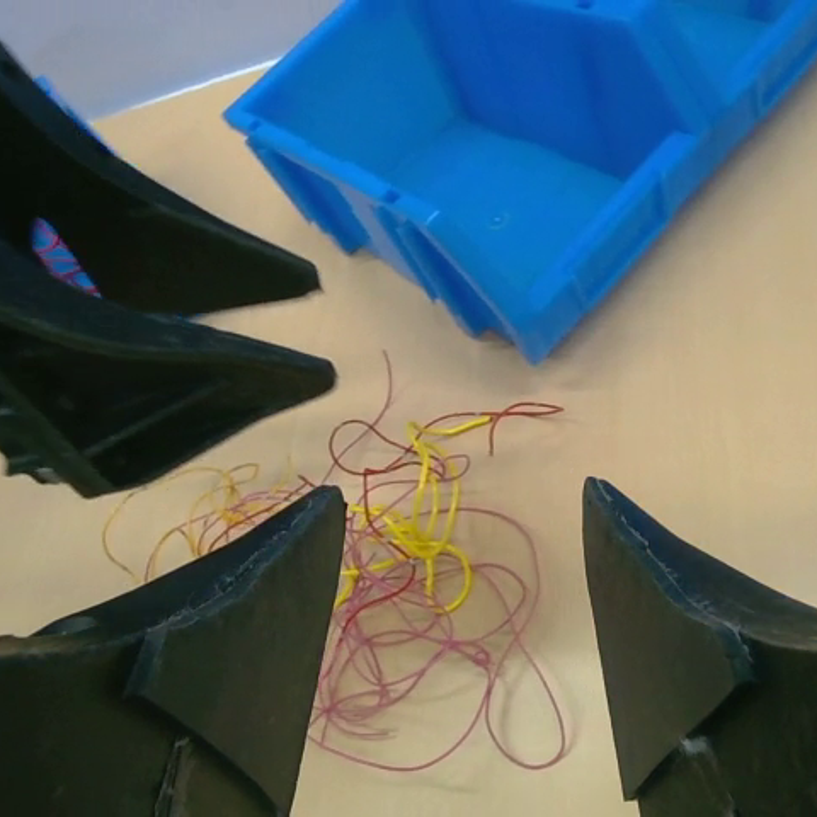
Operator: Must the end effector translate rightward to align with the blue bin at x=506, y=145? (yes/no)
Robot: yes
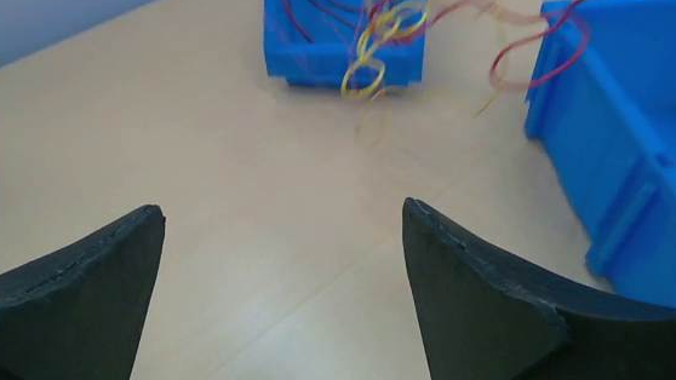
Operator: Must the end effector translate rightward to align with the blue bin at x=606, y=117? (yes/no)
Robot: yes
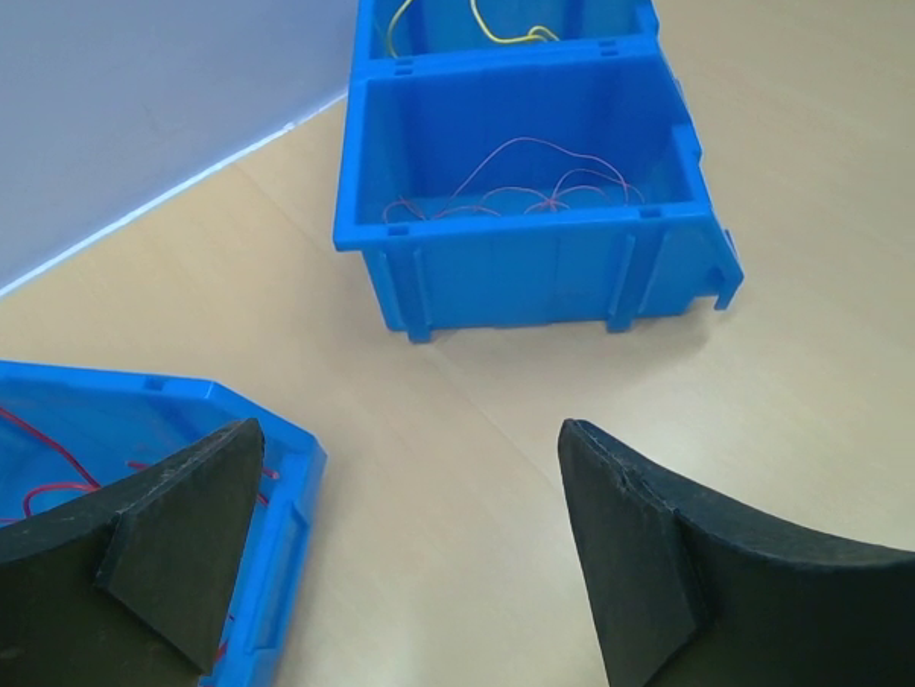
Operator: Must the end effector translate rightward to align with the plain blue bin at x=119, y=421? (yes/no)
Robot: no
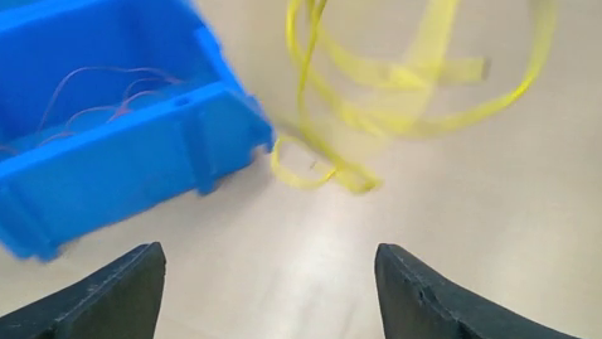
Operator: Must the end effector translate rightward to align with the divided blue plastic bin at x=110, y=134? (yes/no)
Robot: no
